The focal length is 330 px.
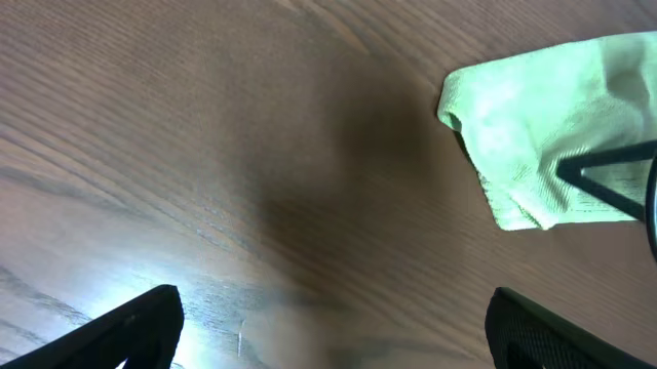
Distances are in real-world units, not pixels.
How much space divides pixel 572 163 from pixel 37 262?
36.4cm

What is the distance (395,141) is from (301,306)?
0.140 meters

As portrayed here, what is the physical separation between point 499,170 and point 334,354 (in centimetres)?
19.1

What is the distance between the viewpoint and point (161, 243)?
210 millimetres

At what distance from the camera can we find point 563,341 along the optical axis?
0.065 meters

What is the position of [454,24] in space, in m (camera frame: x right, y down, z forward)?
(0.107, -0.141, 0.290)

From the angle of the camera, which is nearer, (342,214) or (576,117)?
(342,214)

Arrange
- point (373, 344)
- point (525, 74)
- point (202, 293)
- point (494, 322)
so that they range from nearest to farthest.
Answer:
point (494, 322) < point (202, 293) < point (373, 344) < point (525, 74)

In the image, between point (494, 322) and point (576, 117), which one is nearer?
point (494, 322)

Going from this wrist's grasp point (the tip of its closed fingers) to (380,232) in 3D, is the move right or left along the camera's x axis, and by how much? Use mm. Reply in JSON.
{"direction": "right", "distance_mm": 37}

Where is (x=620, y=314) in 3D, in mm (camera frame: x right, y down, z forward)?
(256, 115, 293)

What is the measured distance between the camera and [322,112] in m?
0.248

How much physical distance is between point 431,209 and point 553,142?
0.125 metres

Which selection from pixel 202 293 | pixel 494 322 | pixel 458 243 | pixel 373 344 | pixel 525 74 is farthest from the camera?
pixel 525 74

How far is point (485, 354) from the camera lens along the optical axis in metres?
0.255

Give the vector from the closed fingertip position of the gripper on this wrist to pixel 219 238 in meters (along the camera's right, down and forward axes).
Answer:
(-0.073, 0.002, 0.123)

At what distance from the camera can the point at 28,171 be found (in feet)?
0.646

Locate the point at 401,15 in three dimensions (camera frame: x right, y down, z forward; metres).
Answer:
(0.058, -0.141, 0.277)

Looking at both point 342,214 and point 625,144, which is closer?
point 342,214

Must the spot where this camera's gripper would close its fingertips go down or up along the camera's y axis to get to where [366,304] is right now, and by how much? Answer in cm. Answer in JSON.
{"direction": "down", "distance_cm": 5.2}

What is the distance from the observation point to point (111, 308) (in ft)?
0.651

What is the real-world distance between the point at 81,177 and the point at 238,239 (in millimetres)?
102

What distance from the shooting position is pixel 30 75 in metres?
0.203

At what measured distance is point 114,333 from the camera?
0.068 meters

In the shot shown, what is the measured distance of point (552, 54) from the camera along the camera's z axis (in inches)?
11.52

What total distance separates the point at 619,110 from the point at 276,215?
314 millimetres

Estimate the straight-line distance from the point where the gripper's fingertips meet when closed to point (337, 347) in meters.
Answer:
0.155
